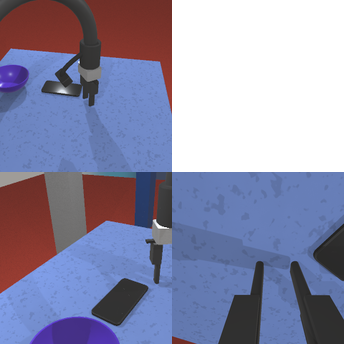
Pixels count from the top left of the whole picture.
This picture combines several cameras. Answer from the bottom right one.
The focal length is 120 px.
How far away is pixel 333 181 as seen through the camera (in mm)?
102

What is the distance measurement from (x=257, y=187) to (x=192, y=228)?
8.7cm

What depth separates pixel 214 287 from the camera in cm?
18.4

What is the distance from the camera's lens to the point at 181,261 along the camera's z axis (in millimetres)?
164

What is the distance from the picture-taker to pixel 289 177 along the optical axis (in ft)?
0.34

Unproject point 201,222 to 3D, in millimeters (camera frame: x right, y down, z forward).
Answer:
(-62, -40, 135)

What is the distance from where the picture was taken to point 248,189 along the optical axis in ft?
0.37

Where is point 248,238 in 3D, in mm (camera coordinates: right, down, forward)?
(-11, -23, 138)

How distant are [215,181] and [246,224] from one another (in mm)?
48

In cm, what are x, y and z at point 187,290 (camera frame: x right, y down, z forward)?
(-11.1, 5.2, 19.2)

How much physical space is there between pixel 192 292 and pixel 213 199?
5.78 inches

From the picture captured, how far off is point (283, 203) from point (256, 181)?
0.03m

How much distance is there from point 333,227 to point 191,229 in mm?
161

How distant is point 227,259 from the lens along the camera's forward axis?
0.16 meters

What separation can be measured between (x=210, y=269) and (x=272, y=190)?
12.8 cm

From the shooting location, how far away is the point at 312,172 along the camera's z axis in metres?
0.10

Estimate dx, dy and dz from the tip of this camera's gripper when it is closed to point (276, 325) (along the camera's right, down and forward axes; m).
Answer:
(0.011, 0.118, 0.075)

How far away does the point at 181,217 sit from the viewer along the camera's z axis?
134 mm

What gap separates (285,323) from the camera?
21.7 centimetres
